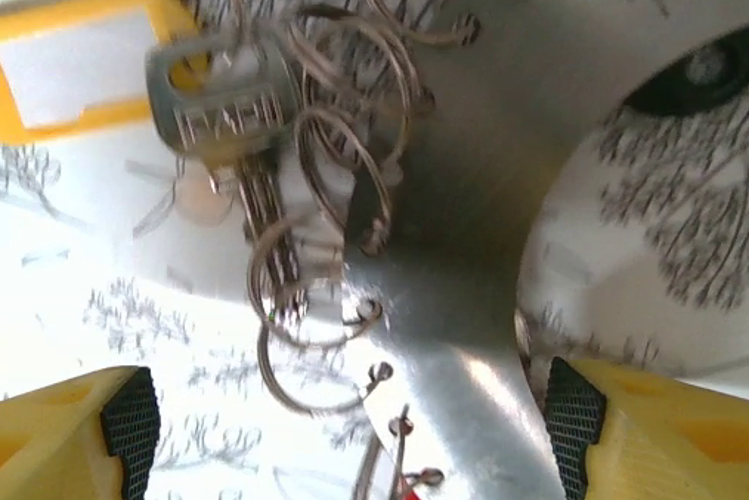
Input: What is the depth gap between the gripper fingertips and the yellow plastic tag located at (59, 74), along the approach direction only (centimeters)? Round it.
Output: About 3 cm
Input: How far away is the small grey metal key located at (222, 111) from the hand's fingertips (centimeters)? Round it.
Output: About 5 cm
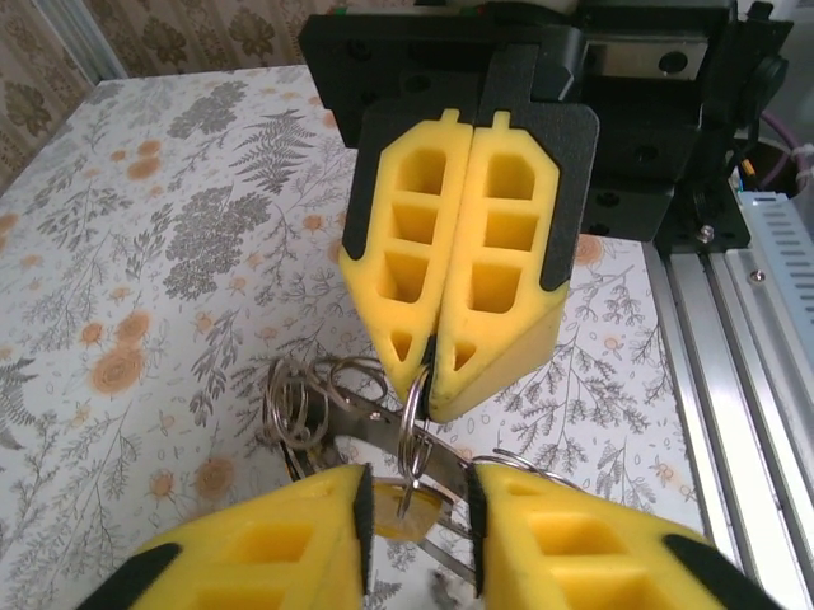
Input: What is the depth gap between the gripper fingertips and the aluminium rail located at (751, 331), along the approach direction only (centimeters)? Round it.
Output: About 25 cm
